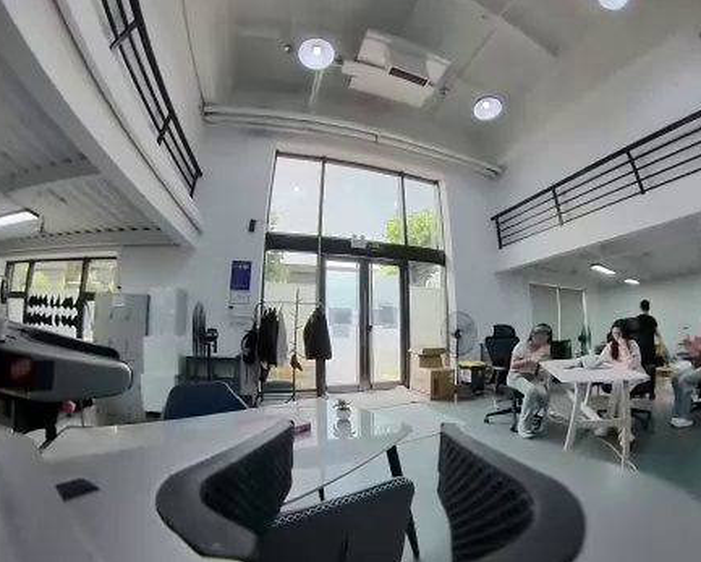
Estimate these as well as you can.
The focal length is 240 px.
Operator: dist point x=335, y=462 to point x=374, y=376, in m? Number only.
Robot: 3.850
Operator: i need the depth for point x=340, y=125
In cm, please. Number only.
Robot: 429.8
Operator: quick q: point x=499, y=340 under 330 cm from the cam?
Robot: Yep.
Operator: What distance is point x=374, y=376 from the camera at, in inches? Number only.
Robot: 165.1
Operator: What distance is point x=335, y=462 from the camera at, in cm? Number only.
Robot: 57.5
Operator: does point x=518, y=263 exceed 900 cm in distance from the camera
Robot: Nope.
